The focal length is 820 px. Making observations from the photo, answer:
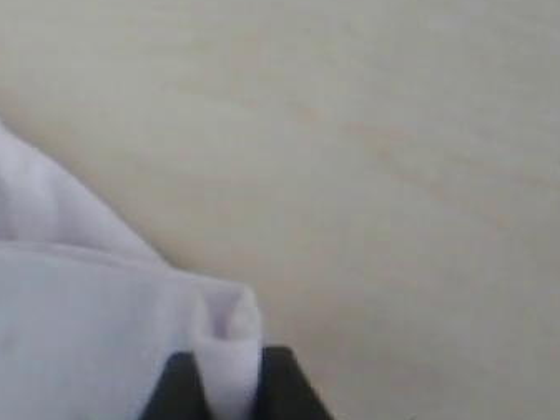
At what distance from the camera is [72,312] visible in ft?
0.474

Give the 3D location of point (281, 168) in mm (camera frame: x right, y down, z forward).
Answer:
(0, -7, 134)

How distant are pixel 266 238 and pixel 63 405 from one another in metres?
0.049

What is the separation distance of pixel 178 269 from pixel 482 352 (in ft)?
0.168

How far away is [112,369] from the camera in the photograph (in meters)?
0.142

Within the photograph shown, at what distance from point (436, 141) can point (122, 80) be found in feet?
0.184

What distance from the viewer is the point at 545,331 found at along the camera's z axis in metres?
0.121

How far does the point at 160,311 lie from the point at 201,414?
1.72 inches

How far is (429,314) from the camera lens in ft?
0.414

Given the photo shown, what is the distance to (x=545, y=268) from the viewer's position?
120 millimetres

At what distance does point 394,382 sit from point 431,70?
0.048 metres

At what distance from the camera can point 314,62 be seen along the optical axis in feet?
0.431

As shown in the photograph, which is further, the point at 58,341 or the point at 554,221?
the point at 58,341

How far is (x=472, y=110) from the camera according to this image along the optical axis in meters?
0.123

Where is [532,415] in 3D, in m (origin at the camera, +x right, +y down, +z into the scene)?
(0.036, 0.030, 0.122)

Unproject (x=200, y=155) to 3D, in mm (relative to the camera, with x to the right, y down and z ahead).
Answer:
(-14, -9, 139)

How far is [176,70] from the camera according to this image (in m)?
0.140

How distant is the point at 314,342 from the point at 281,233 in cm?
1.8

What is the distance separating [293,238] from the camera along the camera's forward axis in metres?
0.133
